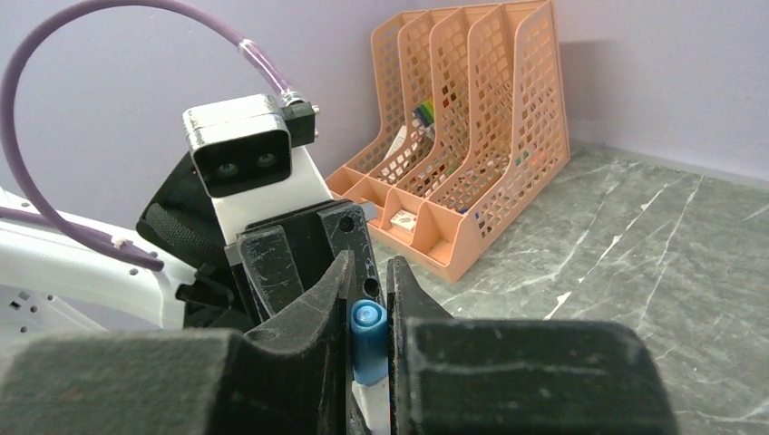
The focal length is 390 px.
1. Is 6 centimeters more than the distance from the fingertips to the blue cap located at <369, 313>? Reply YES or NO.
YES
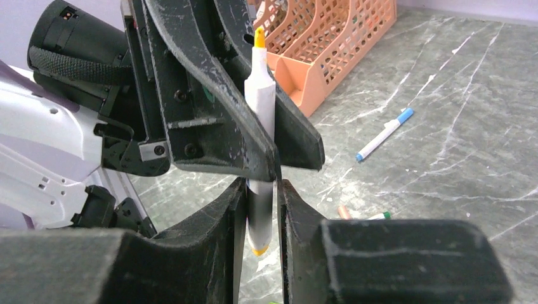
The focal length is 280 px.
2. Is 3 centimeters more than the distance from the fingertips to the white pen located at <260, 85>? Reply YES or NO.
NO
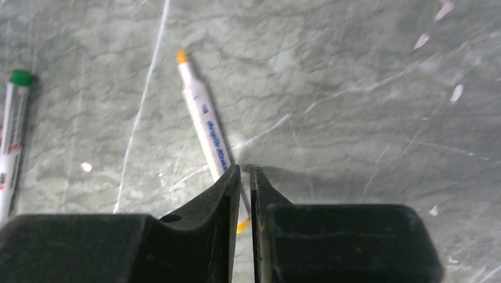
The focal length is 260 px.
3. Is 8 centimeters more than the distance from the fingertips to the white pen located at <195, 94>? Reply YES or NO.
YES
